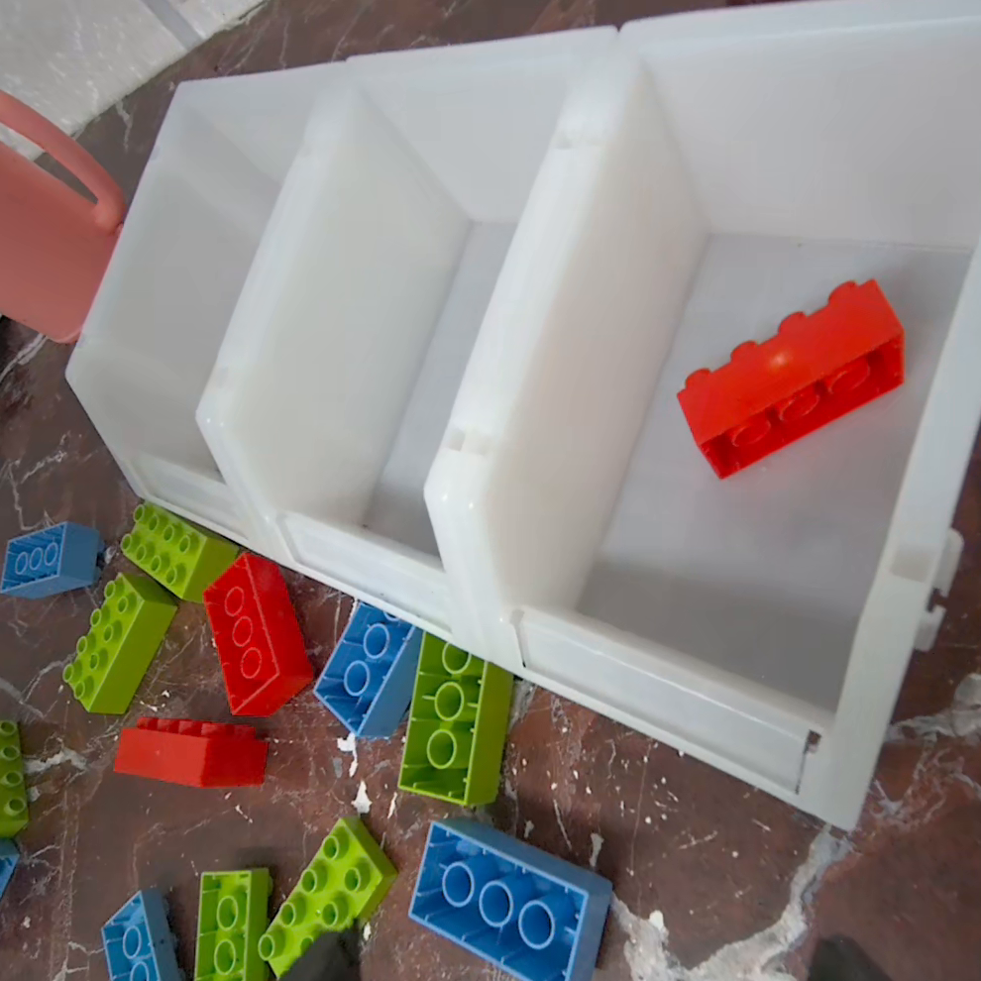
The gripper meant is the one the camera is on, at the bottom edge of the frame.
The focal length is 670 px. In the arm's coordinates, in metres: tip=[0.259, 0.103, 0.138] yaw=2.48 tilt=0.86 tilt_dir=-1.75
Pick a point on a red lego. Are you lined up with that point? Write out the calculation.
Red lego: at (800, 381)
Where the gripper would land if lowered vertically: (765, 861)
Gap right in the image ≈ 0.029 m
Gap up in the image ≈ 0.128 m
Image right, in the arm's axes = (cos(yaw), sin(yaw)) = (cos(2.48), sin(2.48)) = (-0.789, 0.614)
Image up, in the arm's axes = (-sin(yaw), cos(yaw)) = (-0.614, -0.789)
Move = gap right × image right + gap up × image up = 0.029 × (-0.789, 0.614) + 0.128 × (-0.614, -0.789) = (-0.101, -0.083) m
Goal = tip + move = (0.259, 0.103) + (-0.101, -0.083) = (0.158, 0.020) m
Length of the move = √((-0.101)² + (-0.083)²) = 0.131 m
Lined up (within 0.02 m)? 0.131 ≥ 0.02, so no
